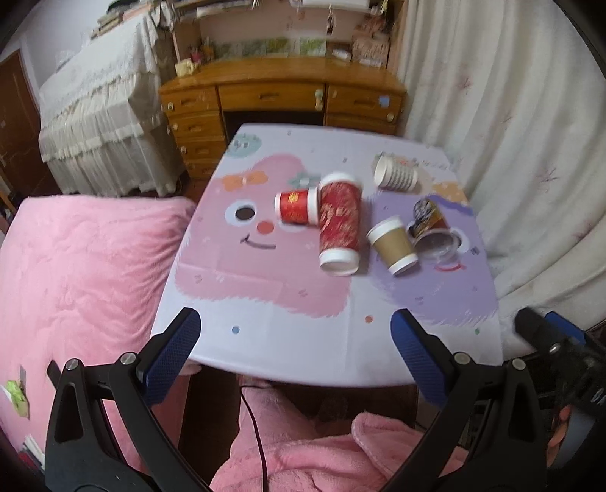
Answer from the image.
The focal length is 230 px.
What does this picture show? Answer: It shows a gripper's view of assorted cups lying on a cartoon-covered table in a bedroom.
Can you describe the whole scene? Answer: A table with a pink and purple cartoon cover stands in a room, with several cups lying on it. A pink bed is on the left, a wooden desk with drawers is behind the table, and pale curtains hang on the right. Two dark gripper fingers reach in from the bottom of the view.
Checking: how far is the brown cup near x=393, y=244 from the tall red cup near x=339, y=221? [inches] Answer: 3.9 in.
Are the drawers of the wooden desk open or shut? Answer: The drawers are shut.
